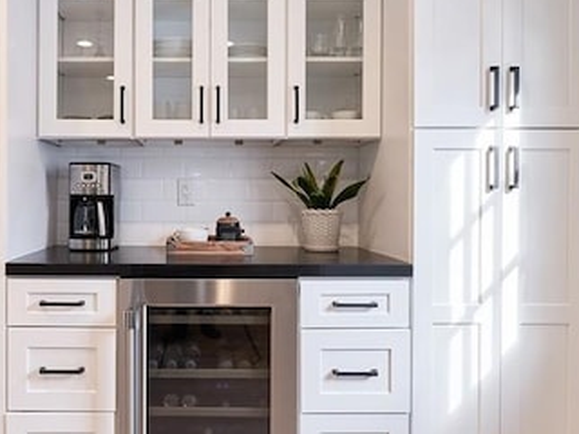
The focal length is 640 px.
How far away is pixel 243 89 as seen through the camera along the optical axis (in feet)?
8.91

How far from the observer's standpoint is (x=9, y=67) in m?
2.16

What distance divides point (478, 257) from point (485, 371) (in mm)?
412

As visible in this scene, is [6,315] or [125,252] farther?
[125,252]

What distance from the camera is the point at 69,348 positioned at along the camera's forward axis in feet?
7.28

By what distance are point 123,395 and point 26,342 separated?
40 cm

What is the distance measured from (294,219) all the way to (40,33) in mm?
1409

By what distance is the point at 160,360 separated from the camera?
2.30m

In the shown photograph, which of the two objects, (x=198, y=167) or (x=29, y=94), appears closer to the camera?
(x=29, y=94)

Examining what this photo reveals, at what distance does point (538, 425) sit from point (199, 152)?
5.76ft

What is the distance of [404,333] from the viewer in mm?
2390

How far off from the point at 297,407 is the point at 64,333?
0.88m

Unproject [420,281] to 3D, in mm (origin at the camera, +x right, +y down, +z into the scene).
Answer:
(463, 231, 2398)

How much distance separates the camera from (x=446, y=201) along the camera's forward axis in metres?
2.41

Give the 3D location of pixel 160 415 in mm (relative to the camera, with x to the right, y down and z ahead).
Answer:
(-477, 726, 2306)

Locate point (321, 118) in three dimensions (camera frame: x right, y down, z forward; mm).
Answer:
(127, -420, 2745)

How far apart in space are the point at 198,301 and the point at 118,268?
0.31 metres

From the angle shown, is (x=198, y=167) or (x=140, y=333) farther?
(x=198, y=167)

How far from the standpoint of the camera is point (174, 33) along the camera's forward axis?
2.65 metres

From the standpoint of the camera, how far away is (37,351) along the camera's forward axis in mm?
2196

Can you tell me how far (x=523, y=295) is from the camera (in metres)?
2.46
